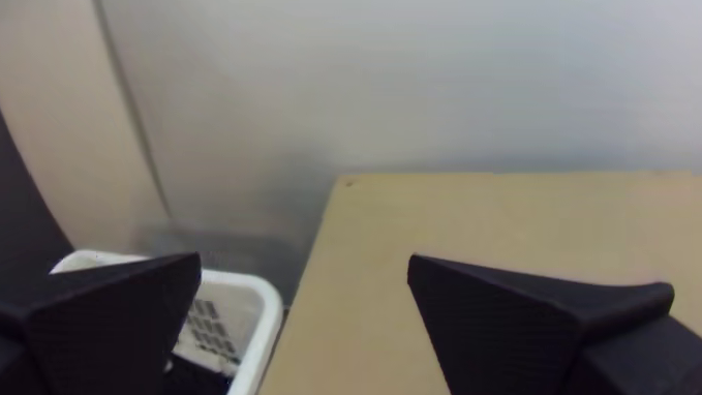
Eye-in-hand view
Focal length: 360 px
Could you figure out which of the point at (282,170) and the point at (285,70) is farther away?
the point at (282,170)
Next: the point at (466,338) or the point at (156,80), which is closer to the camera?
the point at (466,338)
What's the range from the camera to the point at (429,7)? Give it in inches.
16.9 inches
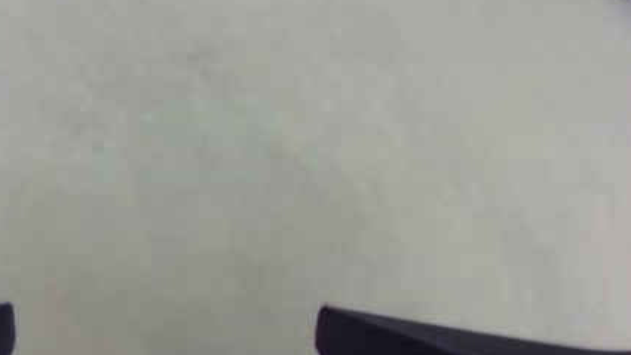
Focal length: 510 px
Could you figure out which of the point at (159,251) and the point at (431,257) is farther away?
the point at (431,257)
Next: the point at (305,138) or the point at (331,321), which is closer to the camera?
the point at (331,321)
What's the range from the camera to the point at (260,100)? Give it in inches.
9.4 inches
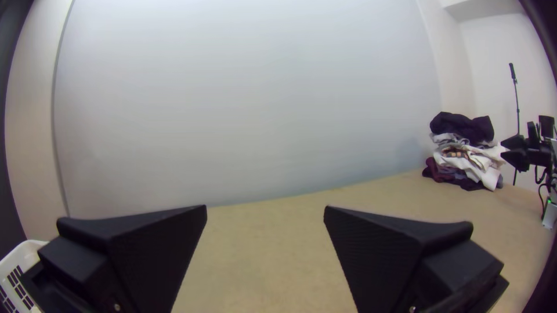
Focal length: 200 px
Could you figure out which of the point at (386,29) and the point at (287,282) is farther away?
the point at (386,29)
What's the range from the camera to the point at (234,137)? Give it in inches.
22.4 inches
